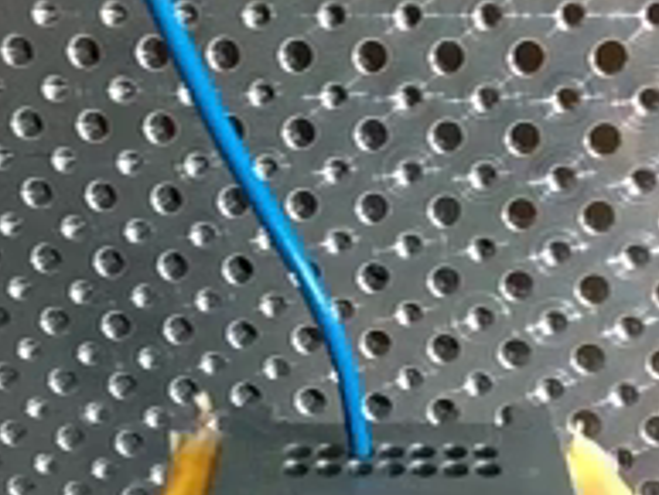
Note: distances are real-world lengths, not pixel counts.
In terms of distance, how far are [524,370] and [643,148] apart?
0.069 metres

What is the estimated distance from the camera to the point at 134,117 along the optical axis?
0.956 feet

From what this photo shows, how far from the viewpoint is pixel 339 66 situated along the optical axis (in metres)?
0.273

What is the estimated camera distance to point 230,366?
307 mm

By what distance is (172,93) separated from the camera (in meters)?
0.286

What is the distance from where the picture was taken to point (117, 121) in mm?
293

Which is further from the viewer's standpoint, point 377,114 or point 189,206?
point 189,206

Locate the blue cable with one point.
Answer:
(240,179)

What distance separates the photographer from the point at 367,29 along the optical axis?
10.55 inches

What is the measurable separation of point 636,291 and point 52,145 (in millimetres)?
168

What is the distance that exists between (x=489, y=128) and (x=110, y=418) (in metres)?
0.150

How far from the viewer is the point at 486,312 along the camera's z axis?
28.7 centimetres

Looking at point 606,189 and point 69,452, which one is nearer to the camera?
point 606,189

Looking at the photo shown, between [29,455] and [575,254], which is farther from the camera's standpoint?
[29,455]

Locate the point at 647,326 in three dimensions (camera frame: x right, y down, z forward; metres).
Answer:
(0.085, 0.021, 0.271)

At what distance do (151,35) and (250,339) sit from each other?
0.295ft

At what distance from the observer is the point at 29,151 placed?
0.994 feet

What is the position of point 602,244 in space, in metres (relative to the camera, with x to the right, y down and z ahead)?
(0.072, -0.001, 0.268)
